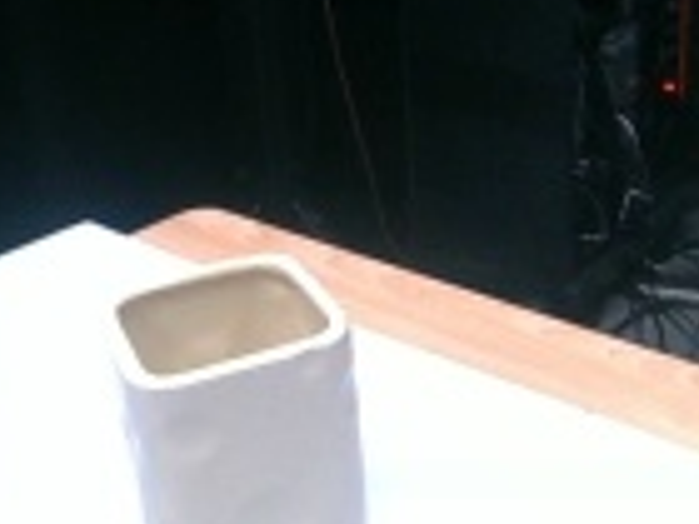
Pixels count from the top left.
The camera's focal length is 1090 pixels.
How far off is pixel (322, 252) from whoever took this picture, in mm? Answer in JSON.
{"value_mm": 752}

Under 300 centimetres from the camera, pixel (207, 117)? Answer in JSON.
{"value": true}

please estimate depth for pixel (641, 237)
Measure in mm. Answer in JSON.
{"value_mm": 2156}

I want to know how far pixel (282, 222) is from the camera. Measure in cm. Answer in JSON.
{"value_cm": 177.6}

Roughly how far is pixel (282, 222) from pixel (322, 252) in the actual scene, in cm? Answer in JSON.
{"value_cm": 103.0}

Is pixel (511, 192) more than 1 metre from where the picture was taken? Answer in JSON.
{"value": true}

